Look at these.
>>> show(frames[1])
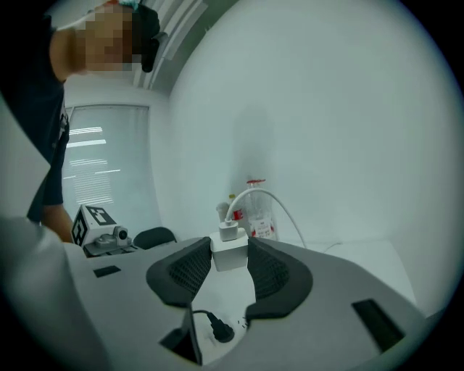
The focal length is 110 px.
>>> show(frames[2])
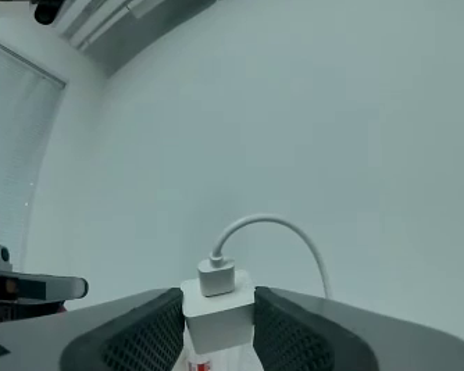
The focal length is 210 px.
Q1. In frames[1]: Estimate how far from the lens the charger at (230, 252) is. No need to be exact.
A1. 10 cm.

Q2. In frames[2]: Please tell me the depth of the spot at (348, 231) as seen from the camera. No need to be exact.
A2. It's roughly 48 cm from the lens.

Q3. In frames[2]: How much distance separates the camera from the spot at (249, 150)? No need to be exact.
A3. Looks like 66 cm.

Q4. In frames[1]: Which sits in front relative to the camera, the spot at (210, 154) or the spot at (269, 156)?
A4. The spot at (269, 156).

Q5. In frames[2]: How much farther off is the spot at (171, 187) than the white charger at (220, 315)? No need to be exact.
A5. By about 67 cm.

